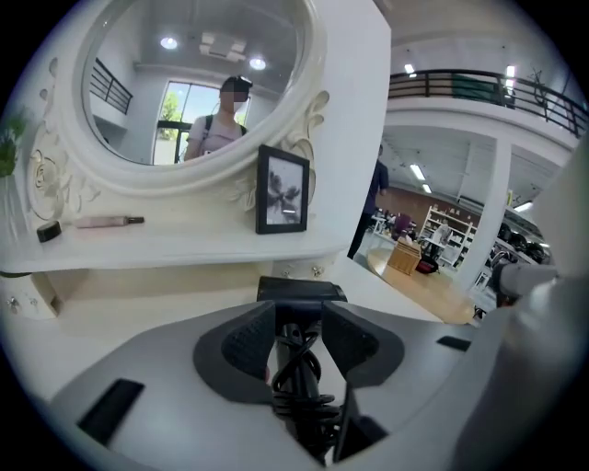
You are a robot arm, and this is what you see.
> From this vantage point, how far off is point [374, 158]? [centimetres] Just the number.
48.5
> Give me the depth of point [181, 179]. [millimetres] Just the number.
176
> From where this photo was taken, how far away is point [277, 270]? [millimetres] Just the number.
228
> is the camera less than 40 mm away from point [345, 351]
No
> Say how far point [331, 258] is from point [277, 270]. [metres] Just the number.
0.123
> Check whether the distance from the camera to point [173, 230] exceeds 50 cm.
No
